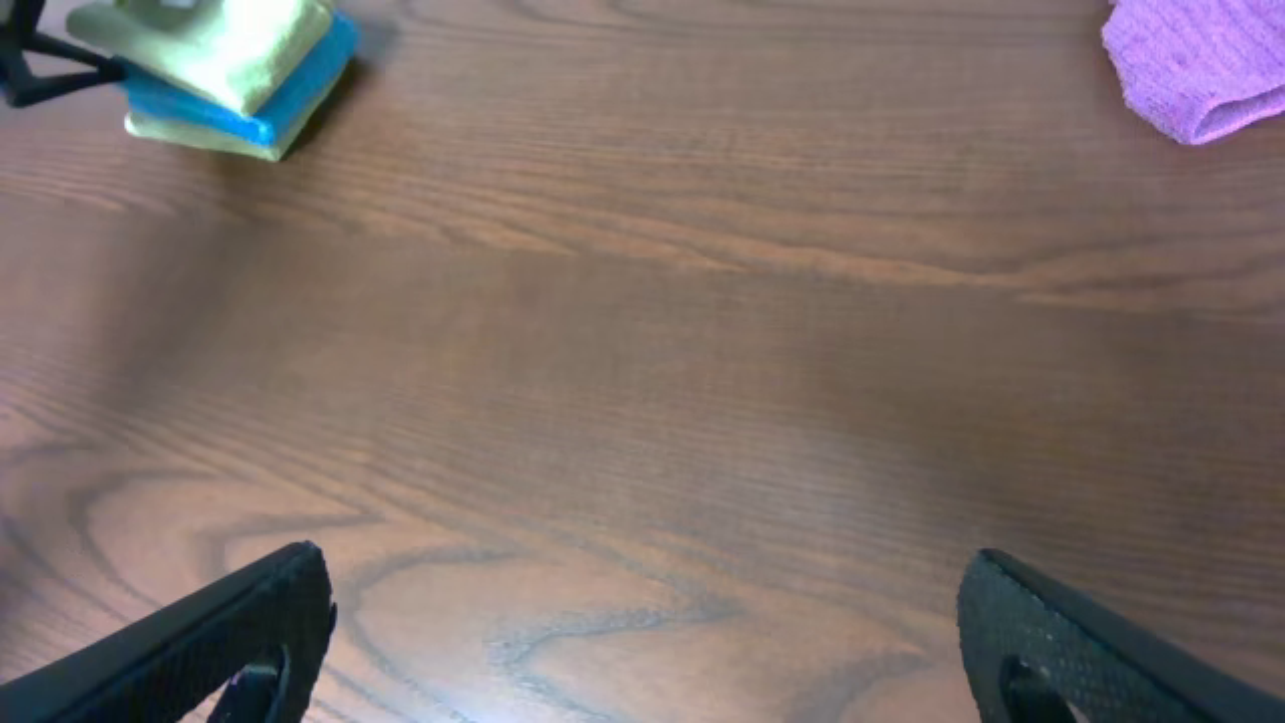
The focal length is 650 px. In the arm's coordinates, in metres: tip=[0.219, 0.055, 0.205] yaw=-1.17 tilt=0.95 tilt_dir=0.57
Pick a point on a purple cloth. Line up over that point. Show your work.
Purple cloth: pixel (1197, 49)
Going straight down, the gripper lands at: (746, 675)
Gap right in the picture: about 0.261 m
Gap up in the picture: about 0.298 m
Picture right, in the arm's axes = (cos(yaw), sin(yaw)) = (cos(-1.17), sin(-1.17)) = (0.390, -0.921)
Picture up, in the arm's axes = (-sin(yaw), cos(yaw)) = (0.921, 0.390)
Move = gap right * picture right + gap up * picture up = 0.261 * (0.390, -0.921) + 0.298 * (0.921, 0.390) = (0.376, -0.124) m
Goal = tip + move = (0.219, 0.055) + (0.376, -0.124) = (0.595, -0.069) m
Distance to move = sqrt(0.376^2 + (-0.124)^2) = 0.396 m
Lined up to begin with (within 0.02 m)? 0.396 >= 0.02, so no
